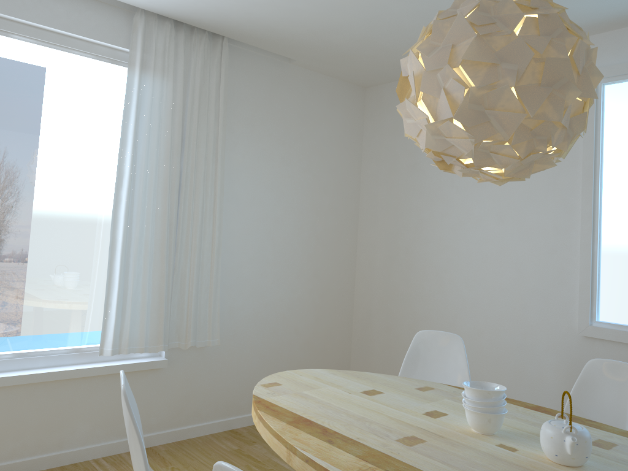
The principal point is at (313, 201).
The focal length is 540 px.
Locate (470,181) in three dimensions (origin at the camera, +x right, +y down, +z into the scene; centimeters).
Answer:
(112, -14, 386)

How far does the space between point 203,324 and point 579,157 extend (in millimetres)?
2595

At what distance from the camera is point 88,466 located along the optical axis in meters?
3.08

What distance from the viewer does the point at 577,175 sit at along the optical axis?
10.8 feet

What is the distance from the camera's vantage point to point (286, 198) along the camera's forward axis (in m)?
4.15

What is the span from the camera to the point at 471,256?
3.80m

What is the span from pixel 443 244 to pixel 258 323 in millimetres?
1476

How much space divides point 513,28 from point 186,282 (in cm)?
260

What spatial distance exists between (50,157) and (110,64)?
0.69 meters

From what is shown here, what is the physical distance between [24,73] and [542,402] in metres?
3.62

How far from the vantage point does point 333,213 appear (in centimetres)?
448

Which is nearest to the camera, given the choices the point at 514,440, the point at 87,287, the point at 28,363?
the point at 514,440

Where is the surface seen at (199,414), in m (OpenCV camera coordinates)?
(-0.77, 1.44, 3.65)

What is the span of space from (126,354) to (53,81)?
1.65m

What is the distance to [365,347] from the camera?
4.47 metres

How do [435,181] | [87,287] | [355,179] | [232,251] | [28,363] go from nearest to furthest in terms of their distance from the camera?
[28,363] < [87,287] < [232,251] < [435,181] < [355,179]

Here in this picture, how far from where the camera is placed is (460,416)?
2.07 metres

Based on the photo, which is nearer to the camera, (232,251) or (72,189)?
(72,189)

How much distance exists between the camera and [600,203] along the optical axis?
3.19 metres

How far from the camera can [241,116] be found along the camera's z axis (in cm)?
390

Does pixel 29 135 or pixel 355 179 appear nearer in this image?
pixel 29 135

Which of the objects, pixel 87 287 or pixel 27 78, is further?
pixel 87 287

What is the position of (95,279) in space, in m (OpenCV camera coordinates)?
(-1.33, 0.47, 3.30)
